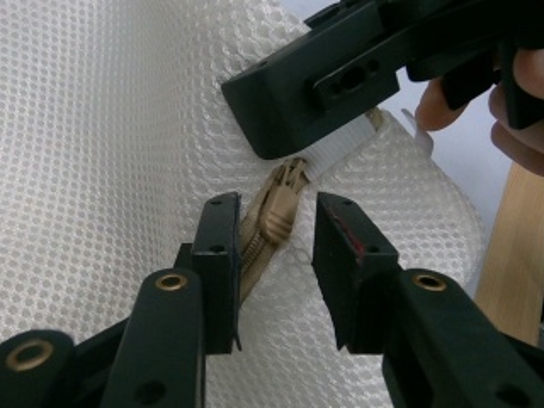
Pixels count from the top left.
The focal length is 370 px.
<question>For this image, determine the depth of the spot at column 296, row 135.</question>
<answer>Roughly 10.7 cm.</answer>
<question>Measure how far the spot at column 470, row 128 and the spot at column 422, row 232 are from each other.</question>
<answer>Roughly 19.3 cm.</answer>
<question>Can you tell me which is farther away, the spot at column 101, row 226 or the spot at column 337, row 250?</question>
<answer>The spot at column 101, row 226.</answer>
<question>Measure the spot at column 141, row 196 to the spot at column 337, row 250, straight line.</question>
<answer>Roughly 10.4 cm.</answer>
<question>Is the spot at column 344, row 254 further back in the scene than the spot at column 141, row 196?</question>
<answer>No.</answer>
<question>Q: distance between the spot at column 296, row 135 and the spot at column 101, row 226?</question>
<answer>Roughly 10.2 cm.</answer>
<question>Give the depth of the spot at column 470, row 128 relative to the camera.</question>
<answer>Roughly 29.4 cm.</answer>
